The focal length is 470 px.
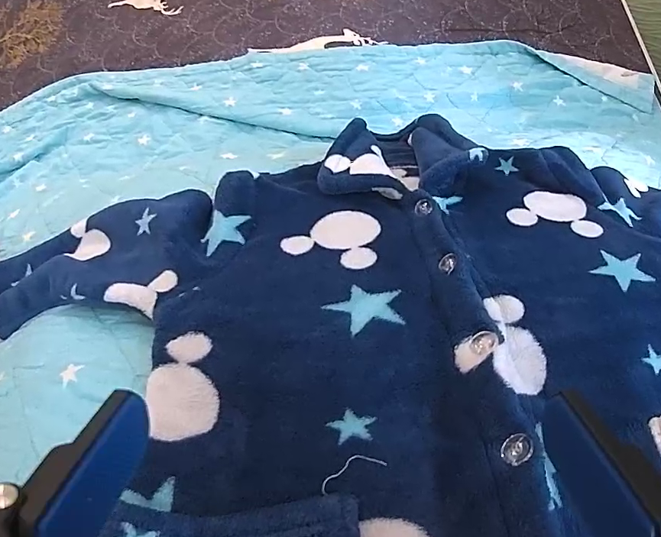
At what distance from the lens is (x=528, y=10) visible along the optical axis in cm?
93.0

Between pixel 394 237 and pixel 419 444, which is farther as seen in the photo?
pixel 394 237

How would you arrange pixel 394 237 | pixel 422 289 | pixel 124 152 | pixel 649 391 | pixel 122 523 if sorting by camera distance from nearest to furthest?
1. pixel 122 523
2. pixel 649 391
3. pixel 422 289
4. pixel 394 237
5. pixel 124 152

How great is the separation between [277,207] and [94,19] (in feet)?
3.277

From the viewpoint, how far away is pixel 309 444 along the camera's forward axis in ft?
0.762

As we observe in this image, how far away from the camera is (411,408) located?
0.244 m

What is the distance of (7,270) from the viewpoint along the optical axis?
0.447 metres

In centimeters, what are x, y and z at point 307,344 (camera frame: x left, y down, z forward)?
(1.4, 4.7, 28.9)

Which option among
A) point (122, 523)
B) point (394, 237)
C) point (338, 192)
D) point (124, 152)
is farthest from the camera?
point (124, 152)

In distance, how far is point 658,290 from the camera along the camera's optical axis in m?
0.290

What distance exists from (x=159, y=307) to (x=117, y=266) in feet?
0.299

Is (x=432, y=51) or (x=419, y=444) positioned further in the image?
(x=432, y=51)

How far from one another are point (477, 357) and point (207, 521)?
172 mm

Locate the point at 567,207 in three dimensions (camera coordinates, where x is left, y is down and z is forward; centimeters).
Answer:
(-21.6, -5.6, 39.1)

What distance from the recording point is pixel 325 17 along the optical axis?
95.3cm

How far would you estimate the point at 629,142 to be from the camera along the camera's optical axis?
2.118 feet

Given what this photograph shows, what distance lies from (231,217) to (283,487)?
0.856ft

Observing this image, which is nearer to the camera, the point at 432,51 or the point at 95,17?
the point at 432,51

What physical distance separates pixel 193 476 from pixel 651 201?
489 millimetres

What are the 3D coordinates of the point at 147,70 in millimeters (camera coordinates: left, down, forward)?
(405, -433, 918)

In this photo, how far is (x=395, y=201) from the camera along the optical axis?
425 mm

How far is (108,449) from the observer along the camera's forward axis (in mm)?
86

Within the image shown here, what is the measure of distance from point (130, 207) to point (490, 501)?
39.9cm
